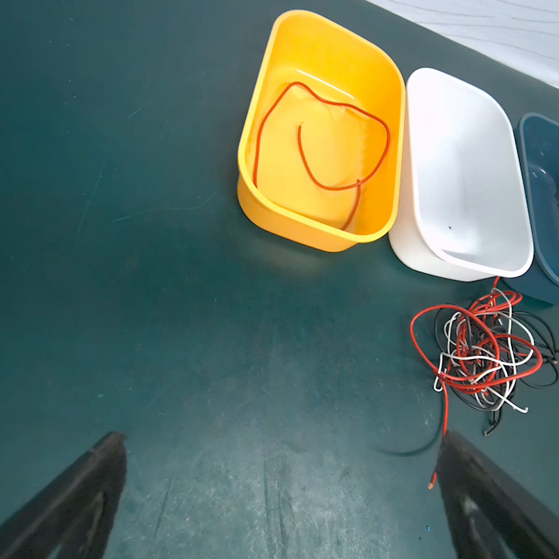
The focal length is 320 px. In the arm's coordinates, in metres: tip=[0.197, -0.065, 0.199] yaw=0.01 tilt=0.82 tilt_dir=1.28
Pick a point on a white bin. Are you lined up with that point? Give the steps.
White bin: pixel (421, 235)
Spot straight below the gripper: (207, 408)
Gap right in the picture: about 0.199 m
Gap up in the picture: about 0.150 m
Picture right, in the arm's axes = (cos(yaw), sin(yaw)) = (cos(0.01), sin(0.01)) = (1.000, 0.010)
Picture up, in the arm's axes = (-sin(yaw), cos(yaw)) = (-0.010, 1.000)
Move = gap right * picture right + gap up * picture up = 0.199 * (1.000, 0.010) + 0.150 * (-0.010, 1.000) = (0.198, 0.152) m
Target = tip + move = (0.197, -0.065) + (0.198, 0.152) = (0.395, 0.087) m
Distance to move = sqrt(0.198^2 + 0.152^2) = 0.250 m
Lined up (within 0.02 m)? 0.250 >= 0.02, so no
